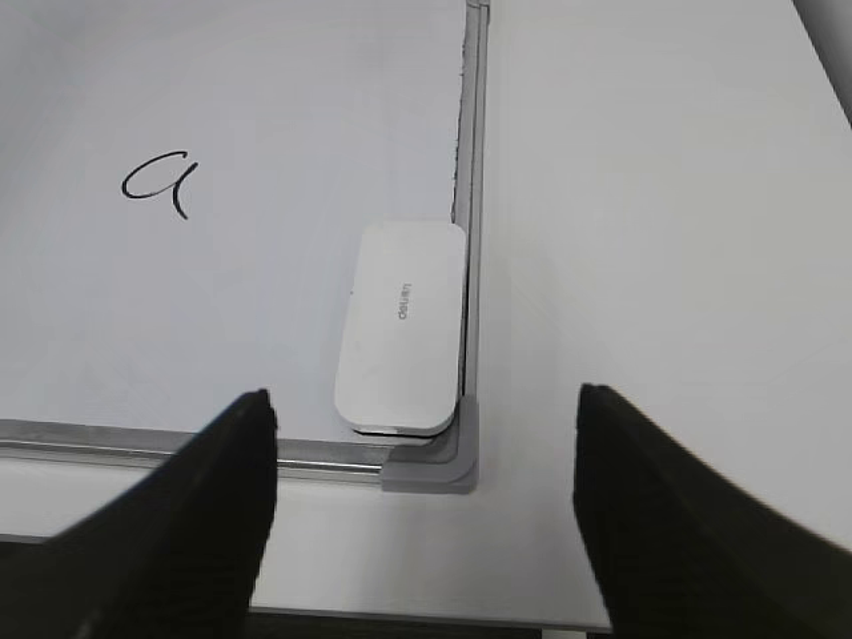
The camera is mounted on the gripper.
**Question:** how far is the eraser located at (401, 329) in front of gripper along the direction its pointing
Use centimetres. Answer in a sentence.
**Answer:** For the fingertips to be even with the eraser located at (401, 329), the arm must advance 21.2 cm.

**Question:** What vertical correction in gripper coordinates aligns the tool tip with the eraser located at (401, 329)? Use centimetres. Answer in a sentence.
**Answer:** For the arm to point straight at the eraser located at (401, 329), its up/down shift in the gripper frame is 8.8 cm down.

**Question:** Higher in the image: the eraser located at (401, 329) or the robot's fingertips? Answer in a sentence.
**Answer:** In the image, the eraser located at (401, 329) appears higher than the robot's fingertips.

